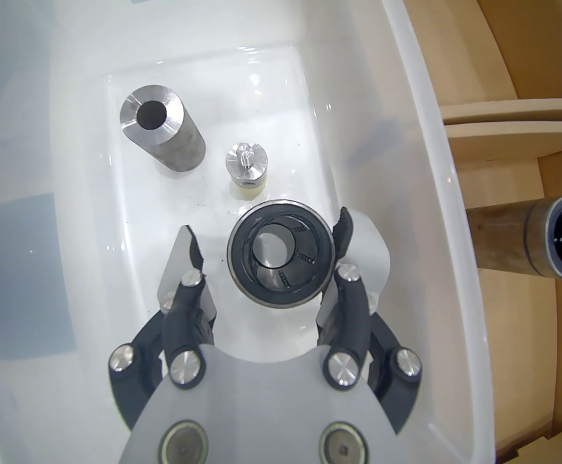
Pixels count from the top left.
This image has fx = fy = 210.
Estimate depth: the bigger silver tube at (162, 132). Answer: 11.9 centimeters
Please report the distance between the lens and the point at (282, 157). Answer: 17.4 centimeters
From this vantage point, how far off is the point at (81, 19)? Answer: 12.2 centimeters
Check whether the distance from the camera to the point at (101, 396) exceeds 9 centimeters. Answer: yep
